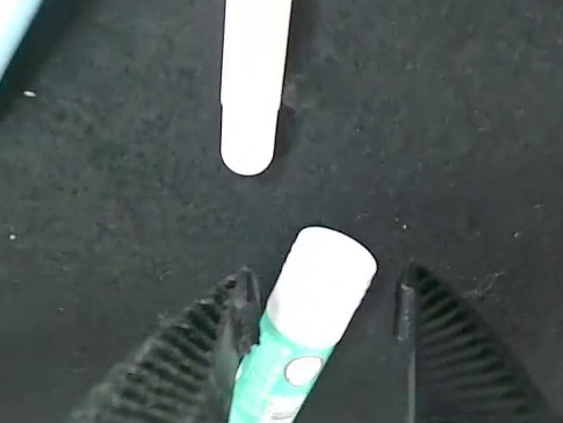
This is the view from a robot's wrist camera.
Prompt: Which is nearer to the camera, would you say: the white pen located at (x=254, y=50) or the spot at (x=258, y=186)? Reply in plain English.
Response: Of the spot at (x=258, y=186) and the white pen located at (x=254, y=50), the one nearer the lens is the white pen located at (x=254, y=50).

Prompt: Give the depth of the green-and-white tube located at (x=297, y=352) relative to the camera. Give it in centimeters. Reply in plain English.
Response: The range from the camera to the green-and-white tube located at (x=297, y=352) is 11.8 cm.

Prompt: How far does the spot at (x=398, y=113) sit from the green-and-white tube located at (x=297, y=352) (centimeters)? Reply in plain English.
Response: The vector from the green-and-white tube located at (x=297, y=352) to the spot at (x=398, y=113) has a length of 5.8 cm.

Prompt: Distance of the spot at (x=529, y=97) from the lens (centimeters)? Reply in plain English.
Response: The spot at (x=529, y=97) lies at roughly 11.5 cm from the camera.

Prompt: Could you work out the distance between the white pen located at (x=254, y=50) and the spot at (x=446, y=153) (centimeters)? Reply in plain English.
Response: The actual distance between the white pen located at (x=254, y=50) and the spot at (x=446, y=153) is close to 5.0 cm.

